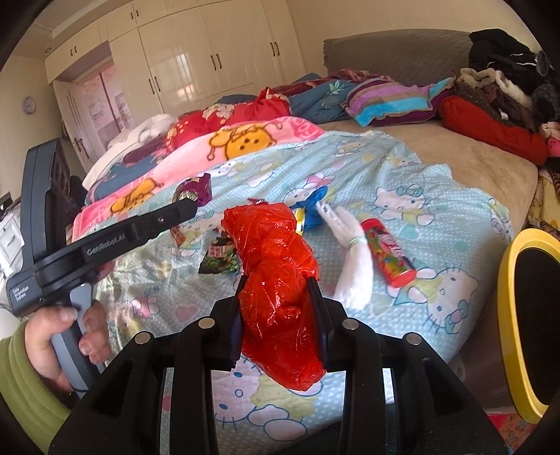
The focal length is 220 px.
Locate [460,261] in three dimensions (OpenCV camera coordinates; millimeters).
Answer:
(231, 41, 197)

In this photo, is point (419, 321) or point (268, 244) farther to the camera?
point (419, 321)

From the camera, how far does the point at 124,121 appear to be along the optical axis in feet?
7.71

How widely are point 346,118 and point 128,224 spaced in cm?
95.5

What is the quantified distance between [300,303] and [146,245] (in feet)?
1.28

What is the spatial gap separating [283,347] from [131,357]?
0.206ft

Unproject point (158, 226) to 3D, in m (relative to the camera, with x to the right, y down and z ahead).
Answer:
(-0.090, -0.003, 0.144)

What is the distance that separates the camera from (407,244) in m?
0.24

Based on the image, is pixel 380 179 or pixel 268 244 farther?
pixel 380 179

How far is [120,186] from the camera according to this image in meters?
0.70

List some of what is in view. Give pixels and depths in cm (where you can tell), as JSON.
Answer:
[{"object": "white foam net sleeve", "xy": [354, 252]}, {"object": "red candy tube", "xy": [389, 252], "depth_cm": 20.7}, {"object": "green sleeve", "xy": [18, 382]}, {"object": "dark green wrapper", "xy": [219, 261], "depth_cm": 28.0}, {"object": "blue wrapper", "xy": [311, 208]}, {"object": "crumpled red plastic bag", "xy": [277, 280], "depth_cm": 9.8}]

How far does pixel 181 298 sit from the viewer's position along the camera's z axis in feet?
0.84

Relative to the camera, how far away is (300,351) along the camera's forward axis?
8.3 centimetres

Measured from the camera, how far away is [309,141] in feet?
1.91

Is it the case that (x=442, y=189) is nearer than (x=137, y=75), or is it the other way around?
(x=442, y=189)

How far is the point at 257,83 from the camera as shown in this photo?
235.1cm

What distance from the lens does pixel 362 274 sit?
181 mm

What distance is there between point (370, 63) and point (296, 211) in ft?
6.13
